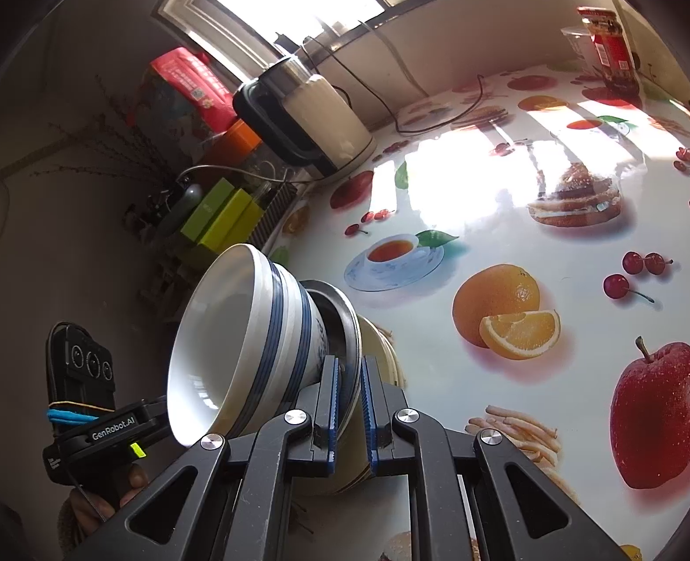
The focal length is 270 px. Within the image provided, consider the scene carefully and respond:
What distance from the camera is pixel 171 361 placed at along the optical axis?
0.148 m

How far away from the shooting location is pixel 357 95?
521 millimetres

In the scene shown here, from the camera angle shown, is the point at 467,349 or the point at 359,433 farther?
the point at 467,349

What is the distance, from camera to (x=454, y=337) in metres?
0.170

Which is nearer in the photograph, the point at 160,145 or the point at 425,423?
the point at 425,423

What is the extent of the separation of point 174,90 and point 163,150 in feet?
1.001

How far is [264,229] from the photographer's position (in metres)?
0.512

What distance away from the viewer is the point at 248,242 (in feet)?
1.581

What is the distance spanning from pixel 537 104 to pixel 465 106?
13.5cm

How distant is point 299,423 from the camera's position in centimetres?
7.3

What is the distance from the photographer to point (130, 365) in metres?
0.731

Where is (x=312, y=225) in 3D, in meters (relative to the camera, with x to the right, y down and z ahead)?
(-0.050, -0.084, 0.408)

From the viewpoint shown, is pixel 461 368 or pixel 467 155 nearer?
pixel 461 368

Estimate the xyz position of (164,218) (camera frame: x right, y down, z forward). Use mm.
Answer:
(-389, -138, 482)

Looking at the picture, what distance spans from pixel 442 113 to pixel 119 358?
1184 mm

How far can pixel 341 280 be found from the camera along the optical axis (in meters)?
0.283

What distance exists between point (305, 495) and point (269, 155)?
67.5 cm
